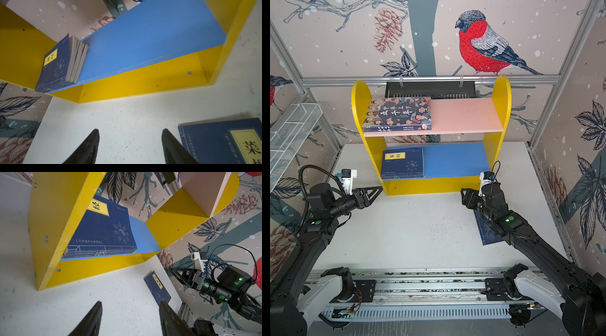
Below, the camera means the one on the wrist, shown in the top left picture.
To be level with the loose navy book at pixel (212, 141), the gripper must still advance 4 cm.
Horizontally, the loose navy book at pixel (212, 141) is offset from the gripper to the right.
